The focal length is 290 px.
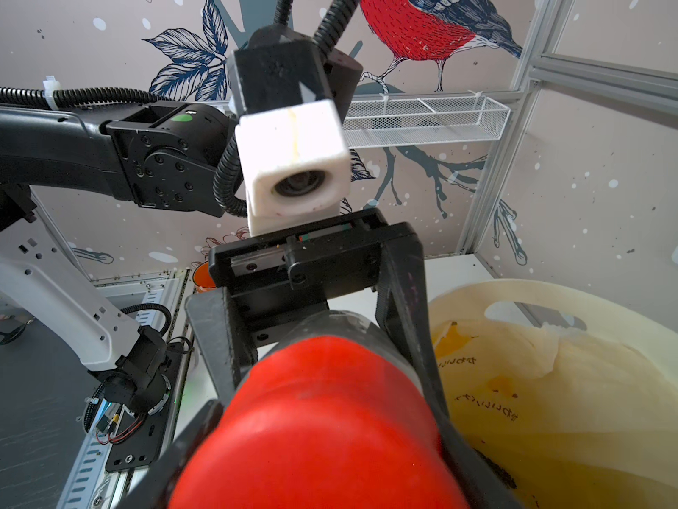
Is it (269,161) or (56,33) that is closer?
(269,161)

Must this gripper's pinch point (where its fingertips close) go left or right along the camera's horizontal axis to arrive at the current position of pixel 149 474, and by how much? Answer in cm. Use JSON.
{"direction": "left", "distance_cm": 3.8}

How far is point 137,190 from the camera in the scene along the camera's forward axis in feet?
0.654

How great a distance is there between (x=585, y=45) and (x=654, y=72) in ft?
0.459

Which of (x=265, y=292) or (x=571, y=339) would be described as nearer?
(x=265, y=292)

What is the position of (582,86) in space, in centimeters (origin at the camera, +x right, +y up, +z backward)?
(39.0, 25.4, -49.2)

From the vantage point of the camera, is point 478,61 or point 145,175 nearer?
point 145,175

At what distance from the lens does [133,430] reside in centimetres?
42.7

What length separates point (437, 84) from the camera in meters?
0.587

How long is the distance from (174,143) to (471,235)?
0.795 meters

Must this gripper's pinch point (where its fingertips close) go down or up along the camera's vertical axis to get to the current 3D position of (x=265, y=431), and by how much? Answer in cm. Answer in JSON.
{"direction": "up", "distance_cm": 1.8}

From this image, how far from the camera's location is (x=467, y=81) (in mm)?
596

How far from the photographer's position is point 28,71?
1.390 feet

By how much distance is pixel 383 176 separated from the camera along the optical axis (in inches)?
26.87

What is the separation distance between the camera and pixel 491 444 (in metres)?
0.419

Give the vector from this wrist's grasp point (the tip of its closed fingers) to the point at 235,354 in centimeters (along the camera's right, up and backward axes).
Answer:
(-4.0, 0.7, -3.1)

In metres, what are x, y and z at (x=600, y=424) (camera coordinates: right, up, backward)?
(0.248, -0.152, -0.296)

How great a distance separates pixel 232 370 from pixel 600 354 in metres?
0.350

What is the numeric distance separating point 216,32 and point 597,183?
69.2cm

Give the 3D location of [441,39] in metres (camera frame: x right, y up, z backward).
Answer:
(0.187, 0.371, -0.542)

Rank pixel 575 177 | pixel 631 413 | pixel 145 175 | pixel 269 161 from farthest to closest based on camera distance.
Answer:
pixel 575 177 > pixel 631 413 > pixel 145 175 > pixel 269 161

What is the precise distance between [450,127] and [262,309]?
0.557 metres

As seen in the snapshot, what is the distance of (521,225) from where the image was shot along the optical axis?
69.0 cm

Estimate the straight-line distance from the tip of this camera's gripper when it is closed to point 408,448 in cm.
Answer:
4.9

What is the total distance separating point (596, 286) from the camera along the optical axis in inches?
21.73

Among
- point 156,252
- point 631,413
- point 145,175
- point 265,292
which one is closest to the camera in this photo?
point 265,292

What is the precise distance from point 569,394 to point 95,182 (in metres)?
0.475
